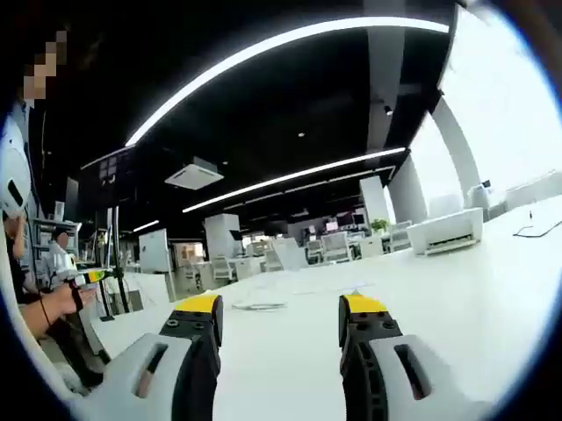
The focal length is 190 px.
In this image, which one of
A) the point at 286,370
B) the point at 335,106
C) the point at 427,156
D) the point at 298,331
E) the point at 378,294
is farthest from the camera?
the point at 427,156

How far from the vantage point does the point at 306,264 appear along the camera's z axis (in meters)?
1.840

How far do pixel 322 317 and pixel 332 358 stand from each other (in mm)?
176

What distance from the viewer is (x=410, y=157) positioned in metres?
3.752

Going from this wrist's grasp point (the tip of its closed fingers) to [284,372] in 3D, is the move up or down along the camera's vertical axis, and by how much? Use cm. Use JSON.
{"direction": "down", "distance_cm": 16.4}

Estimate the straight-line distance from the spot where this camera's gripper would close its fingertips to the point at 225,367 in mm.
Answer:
219

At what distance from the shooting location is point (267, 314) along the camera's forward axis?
1.512 feet

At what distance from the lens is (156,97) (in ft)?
5.275

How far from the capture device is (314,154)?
396.3 centimetres

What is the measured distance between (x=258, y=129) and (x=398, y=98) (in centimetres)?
249.3

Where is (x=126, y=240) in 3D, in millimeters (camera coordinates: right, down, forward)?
(-5614, 1001, 4943)

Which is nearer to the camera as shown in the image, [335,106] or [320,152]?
[335,106]

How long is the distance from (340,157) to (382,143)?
1.116m

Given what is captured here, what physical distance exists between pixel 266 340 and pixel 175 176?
3.594 meters

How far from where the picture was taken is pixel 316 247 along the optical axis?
5.448m

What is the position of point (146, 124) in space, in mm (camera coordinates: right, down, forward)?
(-1698, -1120, 1686)

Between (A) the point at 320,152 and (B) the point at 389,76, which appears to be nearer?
(B) the point at 389,76

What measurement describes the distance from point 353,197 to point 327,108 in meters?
3.825

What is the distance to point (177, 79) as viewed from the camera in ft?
4.895

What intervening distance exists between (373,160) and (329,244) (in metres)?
2.965

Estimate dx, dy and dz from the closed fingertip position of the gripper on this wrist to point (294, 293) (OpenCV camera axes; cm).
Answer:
(4.1, 24.2, 51.3)

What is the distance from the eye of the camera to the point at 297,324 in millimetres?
365

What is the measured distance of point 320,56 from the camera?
1.552 meters

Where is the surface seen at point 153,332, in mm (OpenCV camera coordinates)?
(-311, 293, 300)

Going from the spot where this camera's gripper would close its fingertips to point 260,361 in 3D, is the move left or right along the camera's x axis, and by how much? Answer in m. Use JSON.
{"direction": "left", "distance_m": 0.043}

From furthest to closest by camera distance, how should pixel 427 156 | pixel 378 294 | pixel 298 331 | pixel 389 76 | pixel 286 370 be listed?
pixel 427 156 > pixel 389 76 > pixel 378 294 > pixel 298 331 > pixel 286 370
